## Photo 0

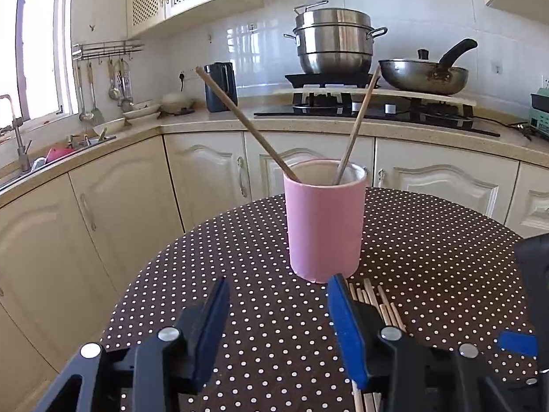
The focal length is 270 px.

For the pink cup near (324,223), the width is 7.6 cm.
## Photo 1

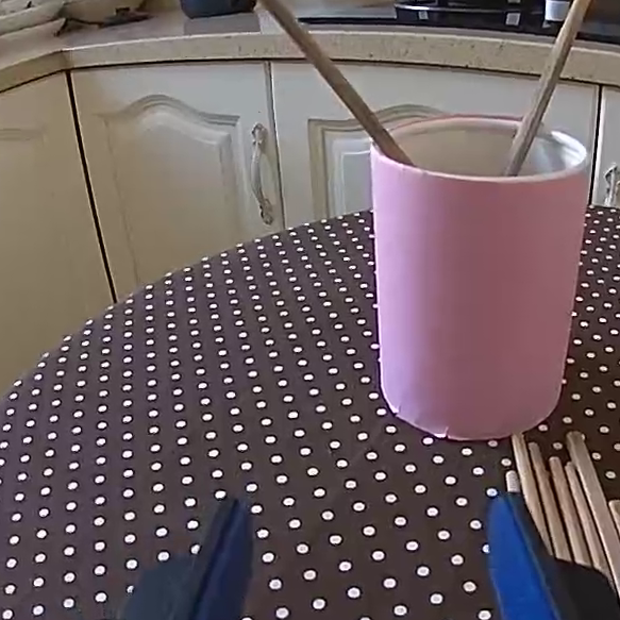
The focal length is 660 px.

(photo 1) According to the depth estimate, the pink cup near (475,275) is 22.0 cm from the camera.
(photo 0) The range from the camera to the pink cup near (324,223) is 24.5 cm.
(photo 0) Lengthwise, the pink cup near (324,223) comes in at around 13.4 cm.
